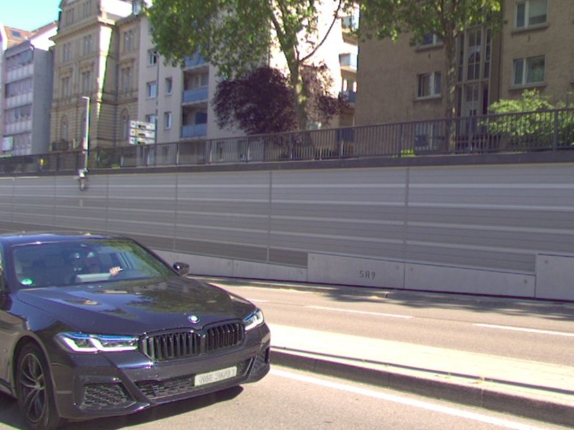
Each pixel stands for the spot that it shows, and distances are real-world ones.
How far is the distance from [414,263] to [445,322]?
18.5ft

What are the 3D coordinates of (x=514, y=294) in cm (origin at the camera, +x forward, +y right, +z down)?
(1453, 538, 183)

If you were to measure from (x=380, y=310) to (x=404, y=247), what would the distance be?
3.89m

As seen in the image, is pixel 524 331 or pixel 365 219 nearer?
pixel 524 331

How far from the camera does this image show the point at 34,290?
8.74m

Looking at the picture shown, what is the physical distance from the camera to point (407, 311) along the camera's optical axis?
13.7 metres

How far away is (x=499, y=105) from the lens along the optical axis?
30616 mm

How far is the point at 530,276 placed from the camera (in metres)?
14.4

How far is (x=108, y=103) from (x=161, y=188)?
39205 mm

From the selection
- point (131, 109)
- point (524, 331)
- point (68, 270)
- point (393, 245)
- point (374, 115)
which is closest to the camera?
point (68, 270)

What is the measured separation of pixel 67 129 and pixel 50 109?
325 inches

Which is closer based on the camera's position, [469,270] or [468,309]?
[468,309]

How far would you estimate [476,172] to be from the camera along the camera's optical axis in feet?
50.8

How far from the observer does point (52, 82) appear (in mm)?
76403

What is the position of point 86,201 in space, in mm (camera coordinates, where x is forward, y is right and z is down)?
(32808, -9431, -613)

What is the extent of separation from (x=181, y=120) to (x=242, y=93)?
1582cm

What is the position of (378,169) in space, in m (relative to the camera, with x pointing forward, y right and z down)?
(18.07, 2.64, -1.26)

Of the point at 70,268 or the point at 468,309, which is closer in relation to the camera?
the point at 70,268

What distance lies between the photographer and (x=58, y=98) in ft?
233

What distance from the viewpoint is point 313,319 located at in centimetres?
1165

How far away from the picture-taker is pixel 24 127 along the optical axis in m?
77.3

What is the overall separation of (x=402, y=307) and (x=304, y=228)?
663 centimetres

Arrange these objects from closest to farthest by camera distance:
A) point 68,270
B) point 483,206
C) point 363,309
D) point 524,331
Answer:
point 68,270, point 524,331, point 363,309, point 483,206
